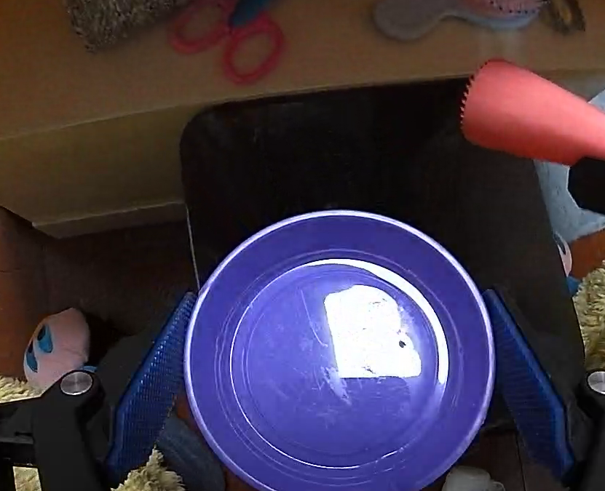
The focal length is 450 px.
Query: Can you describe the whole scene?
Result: A round, glossy purple dish sits between two blue-padded gripper fingers, in front of a dark flat surface. Behind it is a tan surface with scissors and a grey object on it, and a red, tapered object with a toothed edge juts in from the right. A pink toy-like object with blue eyes and some shaggy beige material are visible lower down.
Query: What distance separates the spot at pixel column 269, row 174 from the round purple plastic bowl at pixel column 338, row 364? Measure in m. A rough figure will do.
Result: 0.12 metres.
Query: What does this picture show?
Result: A gripper with blue textured pads is around a shiny purple bowl or plate, with a black surface and a few household items behind it.
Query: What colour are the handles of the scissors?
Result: The scissors' handles are pinkish red.
